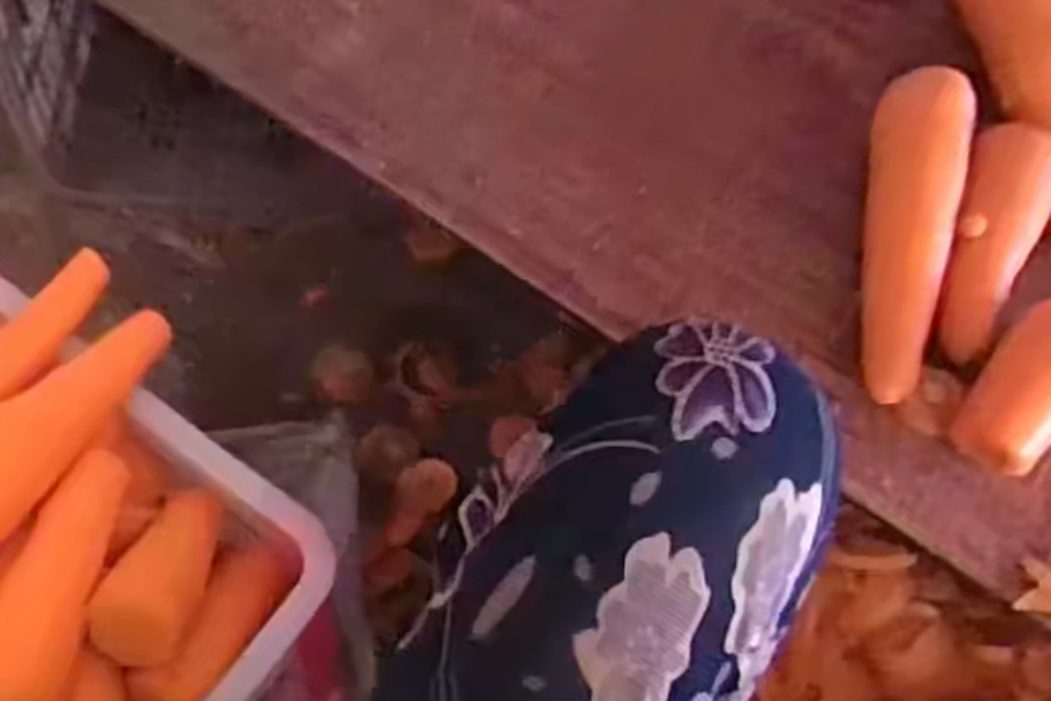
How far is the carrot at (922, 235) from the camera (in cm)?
55.1
